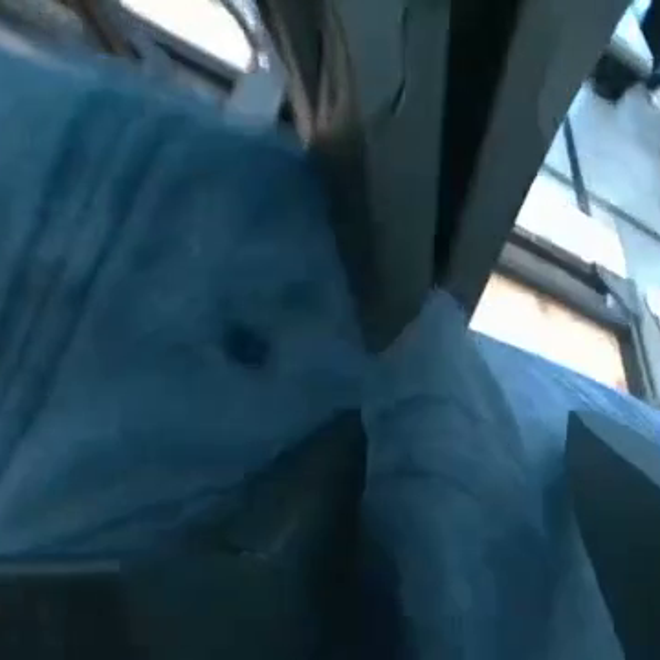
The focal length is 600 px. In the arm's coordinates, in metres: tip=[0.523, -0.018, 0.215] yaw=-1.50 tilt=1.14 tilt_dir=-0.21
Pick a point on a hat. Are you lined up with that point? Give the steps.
Hat: at (74, 314)
Going straight down, the gripper lands at: (471, 435)
Gap right in the image ≈ -0.068 m
Gap up in the image ≈ 0.005 m
Image right, in the arm's axes = (cos(yaw), sin(yaw)) = (cos(-1.50), sin(-1.50)) = (0.071, -0.997)
Image up, in the arm's axes = (-sin(yaw), cos(yaw)) = (0.997, 0.071)
Move = gap right · image right + gap up · image up = -0.068 · (0.071, -0.997) + 0.005 · (0.997, 0.071) = (0.000, 0.068) m
New position = tip + move = (0.523, -0.018) + (0.000, 0.068) = (0.523, 0.050) m
Distance to move = √(0.000² + 0.068²) = 0.068 m
Lined up (within 0.02 m)? 0.068 ≥ 0.02, so no
